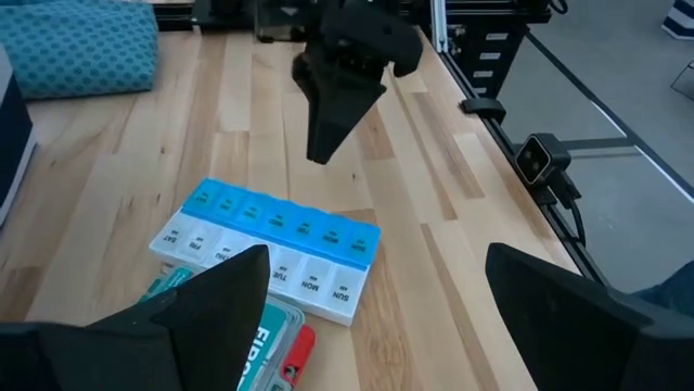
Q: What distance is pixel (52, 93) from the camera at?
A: Around 0.471 meters.
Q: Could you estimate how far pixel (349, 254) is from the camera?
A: Around 0.305 meters.
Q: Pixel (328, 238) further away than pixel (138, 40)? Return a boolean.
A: False
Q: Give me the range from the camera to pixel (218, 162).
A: Around 0.417 meters.
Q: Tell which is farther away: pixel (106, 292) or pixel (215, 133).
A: Pixel (215, 133).
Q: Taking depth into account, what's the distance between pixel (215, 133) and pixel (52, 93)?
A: Around 0.237 meters.
